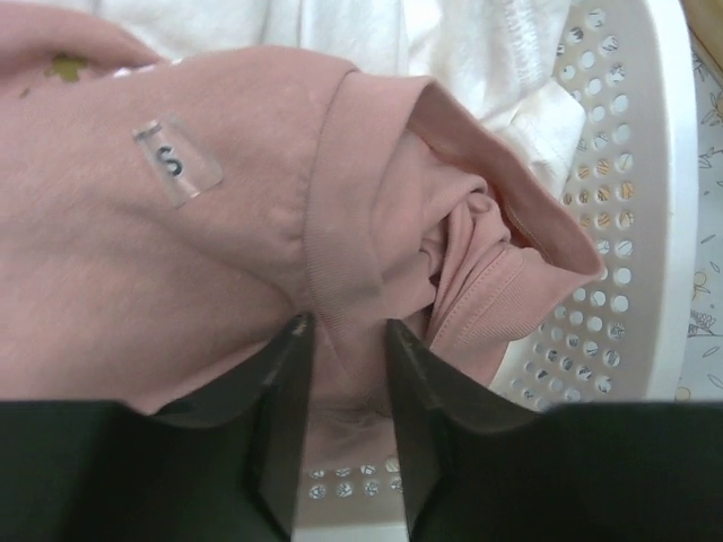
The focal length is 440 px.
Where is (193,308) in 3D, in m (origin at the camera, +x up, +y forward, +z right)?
(-0.009, 0.117, -0.042)

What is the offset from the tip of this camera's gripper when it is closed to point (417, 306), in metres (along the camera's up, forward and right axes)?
(0.007, 0.005, 0.024)

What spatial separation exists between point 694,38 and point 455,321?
0.220 meters

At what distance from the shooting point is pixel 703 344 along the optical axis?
25.6cm

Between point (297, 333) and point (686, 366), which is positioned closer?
point (297, 333)

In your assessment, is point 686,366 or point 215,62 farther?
point 686,366

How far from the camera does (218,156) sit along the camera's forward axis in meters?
0.109

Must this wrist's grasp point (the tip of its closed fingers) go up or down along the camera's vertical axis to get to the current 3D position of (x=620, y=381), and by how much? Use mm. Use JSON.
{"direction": "down", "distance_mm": 25}

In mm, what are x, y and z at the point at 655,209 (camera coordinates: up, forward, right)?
(25, 165, 114)

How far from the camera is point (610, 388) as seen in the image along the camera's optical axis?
0.596ft

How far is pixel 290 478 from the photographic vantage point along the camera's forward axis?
94mm

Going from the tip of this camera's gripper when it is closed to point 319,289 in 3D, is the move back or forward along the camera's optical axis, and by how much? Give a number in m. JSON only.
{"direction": "back", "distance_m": 0.024}

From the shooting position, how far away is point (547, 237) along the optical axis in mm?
186

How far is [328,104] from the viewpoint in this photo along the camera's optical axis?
119 millimetres

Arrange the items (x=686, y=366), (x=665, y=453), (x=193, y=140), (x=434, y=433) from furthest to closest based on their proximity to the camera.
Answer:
(x=686, y=366) > (x=193, y=140) > (x=434, y=433) > (x=665, y=453)

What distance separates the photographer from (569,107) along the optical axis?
0.193 meters

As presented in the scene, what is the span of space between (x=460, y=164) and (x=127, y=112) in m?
0.112

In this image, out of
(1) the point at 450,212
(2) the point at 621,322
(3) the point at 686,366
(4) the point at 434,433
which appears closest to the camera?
(4) the point at 434,433

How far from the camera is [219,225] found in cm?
11.1

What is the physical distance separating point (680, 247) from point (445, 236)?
87 mm

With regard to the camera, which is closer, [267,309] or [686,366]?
[267,309]

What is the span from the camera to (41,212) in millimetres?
101

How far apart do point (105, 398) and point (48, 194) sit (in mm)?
55

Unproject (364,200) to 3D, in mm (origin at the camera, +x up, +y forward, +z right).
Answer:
(21, 123, 3)

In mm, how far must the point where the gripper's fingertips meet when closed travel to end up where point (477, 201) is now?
68

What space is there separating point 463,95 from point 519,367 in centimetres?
14.4

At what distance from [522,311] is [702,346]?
175mm
